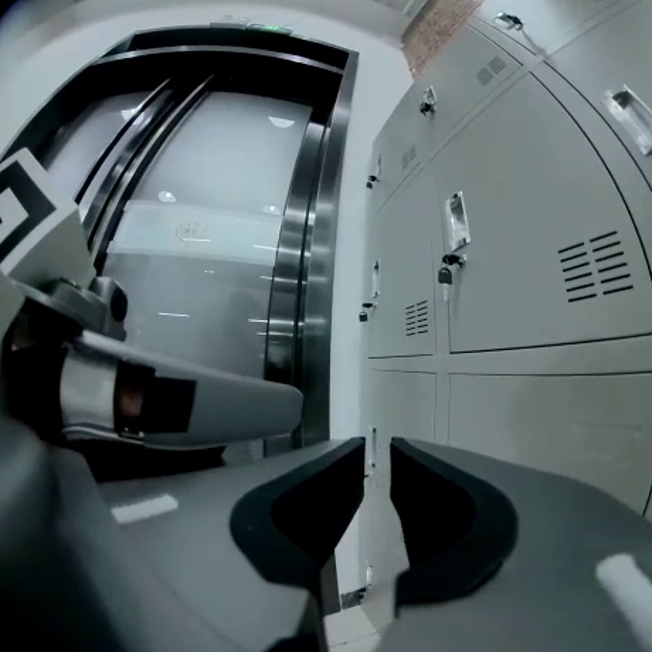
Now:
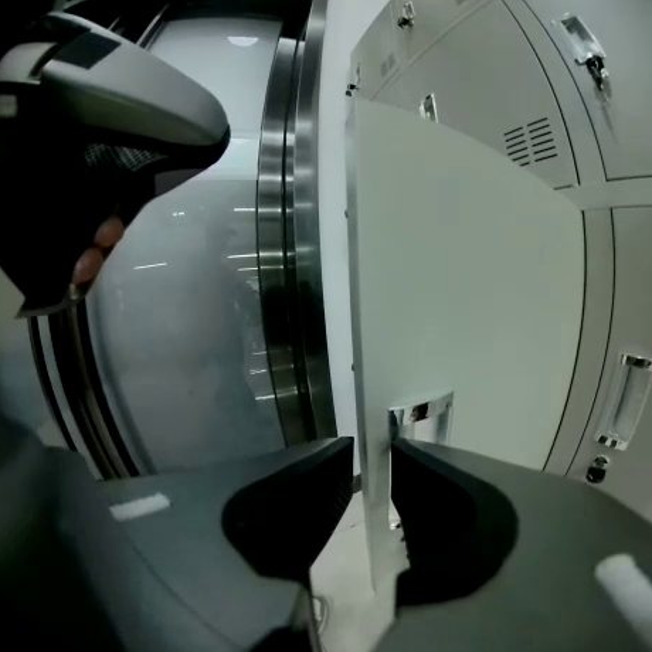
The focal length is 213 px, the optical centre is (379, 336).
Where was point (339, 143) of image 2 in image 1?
[357, 237]
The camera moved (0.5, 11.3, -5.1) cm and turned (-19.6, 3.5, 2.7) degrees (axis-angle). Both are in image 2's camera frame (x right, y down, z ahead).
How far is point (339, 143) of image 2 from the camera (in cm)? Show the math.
In image 1: (357, 237)
Lens distortion: too large to triangulate
Estimated depth: about 54.7 cm
